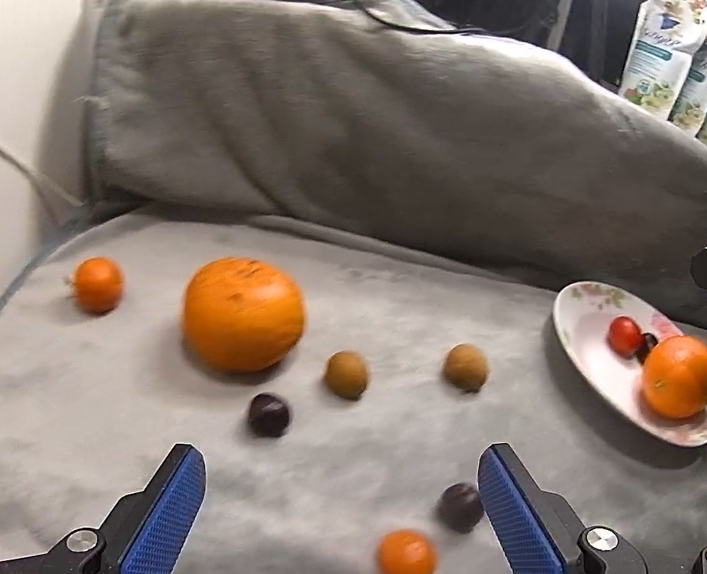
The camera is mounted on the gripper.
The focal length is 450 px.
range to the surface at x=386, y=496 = 205 mm
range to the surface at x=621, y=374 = 314 mm
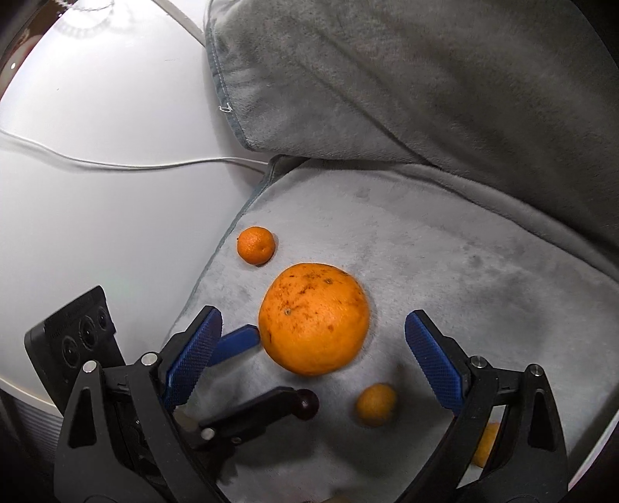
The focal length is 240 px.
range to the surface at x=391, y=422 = 109 mm
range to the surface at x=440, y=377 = 69 mm
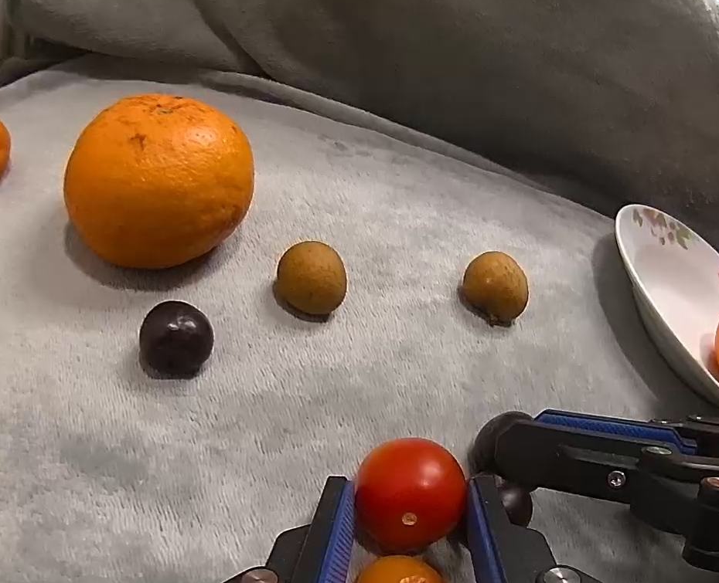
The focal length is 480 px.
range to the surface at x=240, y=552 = 105 mm
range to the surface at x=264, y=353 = 154 mm
